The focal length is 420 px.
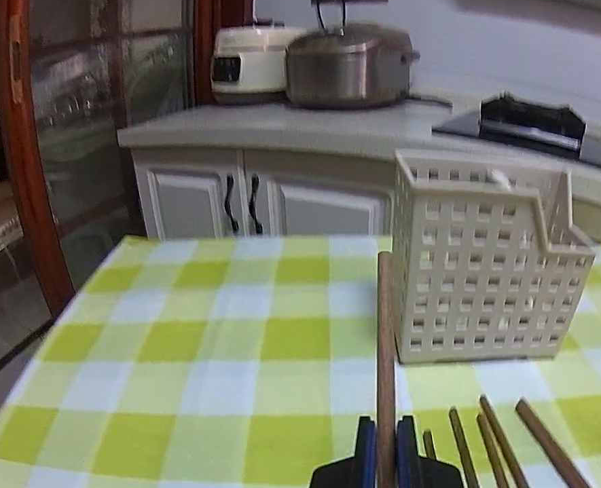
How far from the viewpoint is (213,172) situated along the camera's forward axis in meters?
0.911

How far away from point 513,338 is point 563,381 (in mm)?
58

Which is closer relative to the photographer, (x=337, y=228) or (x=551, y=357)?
(x=551, y=357)

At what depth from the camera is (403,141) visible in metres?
0.644

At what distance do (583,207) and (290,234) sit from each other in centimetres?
55.7

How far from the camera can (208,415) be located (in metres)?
0.278

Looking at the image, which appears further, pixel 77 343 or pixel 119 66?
pixel 119 66

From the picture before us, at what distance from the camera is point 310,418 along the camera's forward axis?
0.269m

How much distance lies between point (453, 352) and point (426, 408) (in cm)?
5.5

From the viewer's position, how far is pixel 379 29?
902mm

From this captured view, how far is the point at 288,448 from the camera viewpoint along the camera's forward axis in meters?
0.247

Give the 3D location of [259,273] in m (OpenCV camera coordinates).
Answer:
(-0.044, 0.031, 0.454)

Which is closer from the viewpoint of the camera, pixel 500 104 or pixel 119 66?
pixel 500 104

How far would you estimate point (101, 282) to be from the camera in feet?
1.535

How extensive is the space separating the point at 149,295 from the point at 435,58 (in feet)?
3.412

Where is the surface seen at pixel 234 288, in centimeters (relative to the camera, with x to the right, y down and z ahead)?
(-6.9, 4.4, 43.1)

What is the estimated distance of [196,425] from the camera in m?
0.270

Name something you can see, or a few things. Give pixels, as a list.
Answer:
- chopstick (387, 357)
